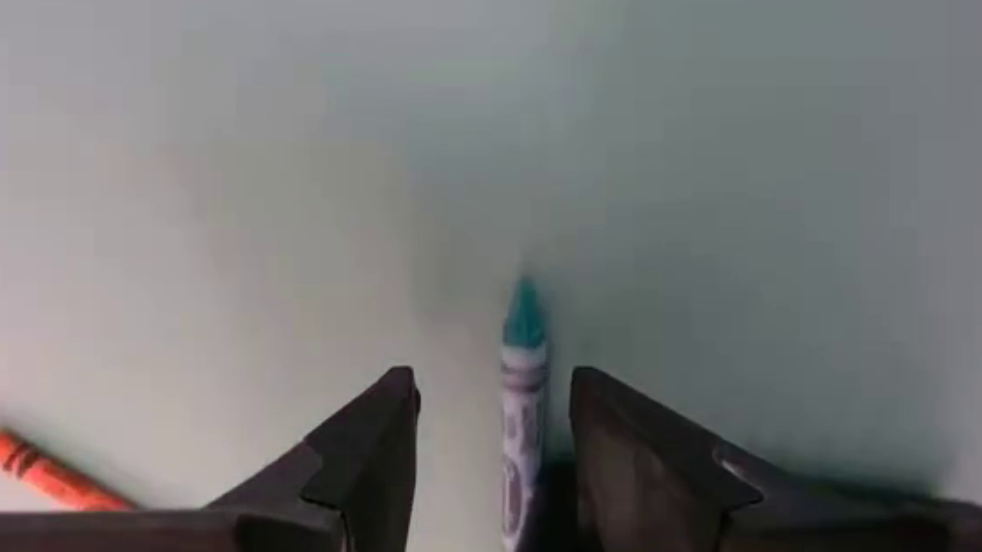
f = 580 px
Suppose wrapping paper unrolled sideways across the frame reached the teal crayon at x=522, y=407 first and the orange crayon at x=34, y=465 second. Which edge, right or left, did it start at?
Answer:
right
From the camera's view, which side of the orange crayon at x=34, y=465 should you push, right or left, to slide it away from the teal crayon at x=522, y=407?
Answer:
right
